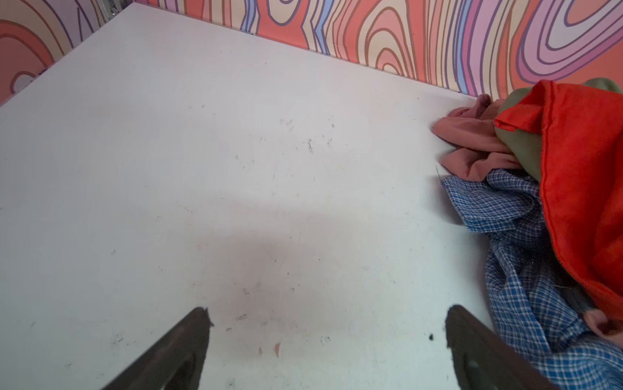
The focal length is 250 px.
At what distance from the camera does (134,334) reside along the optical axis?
0.18 meters

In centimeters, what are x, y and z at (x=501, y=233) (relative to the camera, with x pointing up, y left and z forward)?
(-3.9, -20.8, 25.9)

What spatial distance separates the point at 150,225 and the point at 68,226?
0.06m

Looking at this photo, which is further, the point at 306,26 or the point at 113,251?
the point at 306,26

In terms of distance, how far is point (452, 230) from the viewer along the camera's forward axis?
0.910ft

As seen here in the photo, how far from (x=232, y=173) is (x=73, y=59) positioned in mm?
242

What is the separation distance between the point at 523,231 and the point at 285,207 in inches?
9.52

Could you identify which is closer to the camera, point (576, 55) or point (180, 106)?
point (180, 106)

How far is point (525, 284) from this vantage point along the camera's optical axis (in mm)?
222

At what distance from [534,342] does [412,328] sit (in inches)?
3.42

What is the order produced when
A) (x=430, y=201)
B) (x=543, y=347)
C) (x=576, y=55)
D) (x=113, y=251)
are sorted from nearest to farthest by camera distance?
(x=543, y=347) → (x=113, y=251) → (x=430, y=201) → (x=576, y=55)

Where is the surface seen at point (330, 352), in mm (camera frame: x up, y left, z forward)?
(-114, -15, 198)

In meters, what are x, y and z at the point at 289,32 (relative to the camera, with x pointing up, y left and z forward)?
(0.273, 0.037, 0.432)

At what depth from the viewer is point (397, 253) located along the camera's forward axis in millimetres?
250

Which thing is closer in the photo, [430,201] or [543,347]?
[543,347]

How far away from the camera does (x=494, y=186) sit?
276mm

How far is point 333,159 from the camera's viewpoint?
300mm

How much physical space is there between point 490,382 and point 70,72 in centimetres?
43.7

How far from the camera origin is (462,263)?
0.26 metres

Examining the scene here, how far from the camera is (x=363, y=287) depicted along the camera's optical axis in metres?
0.23

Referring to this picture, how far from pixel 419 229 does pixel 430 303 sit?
2.84 inches

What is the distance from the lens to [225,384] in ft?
0.59

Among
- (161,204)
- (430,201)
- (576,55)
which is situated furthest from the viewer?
(576,55)
